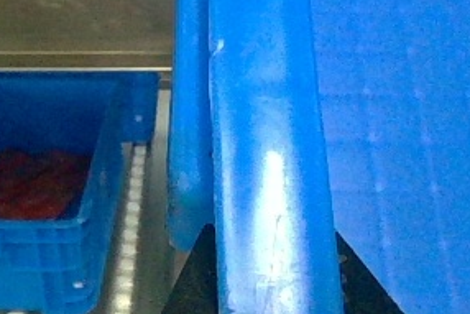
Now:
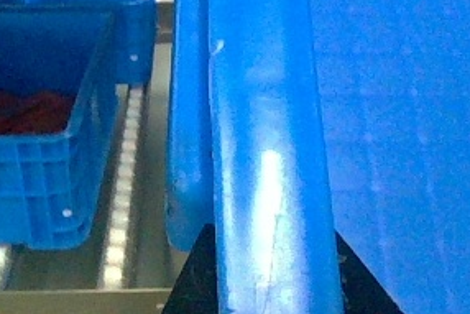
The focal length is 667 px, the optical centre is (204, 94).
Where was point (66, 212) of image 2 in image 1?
[78, 284]
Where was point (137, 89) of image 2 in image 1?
[141, 147]
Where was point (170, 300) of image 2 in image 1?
on the gripper
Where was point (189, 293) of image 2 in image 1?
on the gripper
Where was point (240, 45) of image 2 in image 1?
moved
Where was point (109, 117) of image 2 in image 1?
[115, 178]
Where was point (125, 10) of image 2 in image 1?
[130, 76]
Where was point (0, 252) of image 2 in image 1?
out of view
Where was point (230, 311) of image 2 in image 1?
on the gripper
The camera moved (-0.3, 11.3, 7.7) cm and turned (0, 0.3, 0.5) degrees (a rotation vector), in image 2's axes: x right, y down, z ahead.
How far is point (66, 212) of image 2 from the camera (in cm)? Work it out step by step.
In image 1: (78, 284)
Lens distortion: small
Without the rotation = (78, 284) rotated by (0, -0.3, -0.5) degrees = (76, 285)
Parallax in y = 285 − 212 = 73 px
Pixels from centre = 285 − 94 = 191 px
Depth = (focal length × move down − pixels from centre × move ahead) / parallax = (667 × 11.3 − 191 × 7.7) / 73 = (7537.1 − 1470.7) / 73 = 6066.4 / 73 = 83.1 cm
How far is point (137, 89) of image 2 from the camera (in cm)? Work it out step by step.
In image 1: (141, 147)
Lens distortion: small
Without the rotation = (141, 147) rotated by (0, -0.3, -0.5) degrees = (138, 148)
Parallax in y = 148 − 89 = 59 px
Pixels from centre = 148 − 94 = 54 px
Depth = (focal length × move down − pixels from centre × move ahead) / parallax = (667 × 11.3 − 54 × 7.7) / 59 = (7537.1 − 415.8) / 59 = 7121.3 / 59 = 120.7 cm
